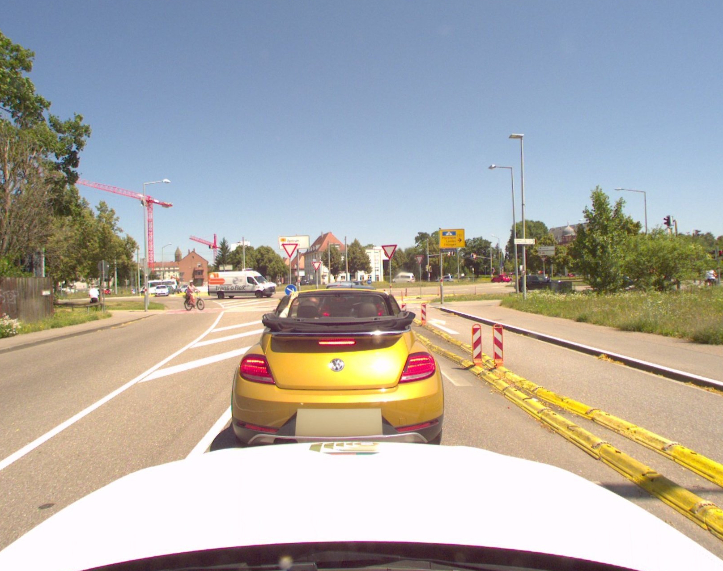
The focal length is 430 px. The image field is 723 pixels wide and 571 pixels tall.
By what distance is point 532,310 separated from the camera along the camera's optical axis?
1702 cm

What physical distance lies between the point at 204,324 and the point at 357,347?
14.8m

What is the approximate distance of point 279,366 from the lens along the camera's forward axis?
11.2 ft

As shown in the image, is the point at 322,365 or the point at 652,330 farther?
the point at 652,330

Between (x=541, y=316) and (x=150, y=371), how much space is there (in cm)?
1258

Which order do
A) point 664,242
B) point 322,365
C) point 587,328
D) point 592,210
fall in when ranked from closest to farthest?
point 322,365
point 587,328
point 664,242
point 592,210

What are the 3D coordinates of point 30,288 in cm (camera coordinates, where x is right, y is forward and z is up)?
(-1303, 1634, -12)

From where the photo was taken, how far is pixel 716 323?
29.3 ft

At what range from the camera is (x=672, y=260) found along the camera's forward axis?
23589 millimetres

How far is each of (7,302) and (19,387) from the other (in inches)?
436

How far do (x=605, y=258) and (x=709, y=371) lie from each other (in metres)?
19.1

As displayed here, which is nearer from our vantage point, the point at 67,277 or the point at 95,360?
the point at 95,360

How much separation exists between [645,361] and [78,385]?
9317mm

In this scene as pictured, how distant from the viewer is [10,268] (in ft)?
55.3

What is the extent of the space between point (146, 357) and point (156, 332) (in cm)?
599

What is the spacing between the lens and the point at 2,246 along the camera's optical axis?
16502 mm

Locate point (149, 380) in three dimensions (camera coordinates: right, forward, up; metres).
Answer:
(-3.46, 6.88, -1.53)

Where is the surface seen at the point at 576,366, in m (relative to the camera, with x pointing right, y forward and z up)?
(3.62, 7.60, -1.36)

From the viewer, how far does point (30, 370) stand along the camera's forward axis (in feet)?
27.0

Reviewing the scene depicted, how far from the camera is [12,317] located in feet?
50.2

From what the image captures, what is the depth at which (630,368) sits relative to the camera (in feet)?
24.4

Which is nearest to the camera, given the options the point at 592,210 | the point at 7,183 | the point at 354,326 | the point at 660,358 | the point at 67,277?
the point at 354,326

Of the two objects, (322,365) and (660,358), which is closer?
(322,365)
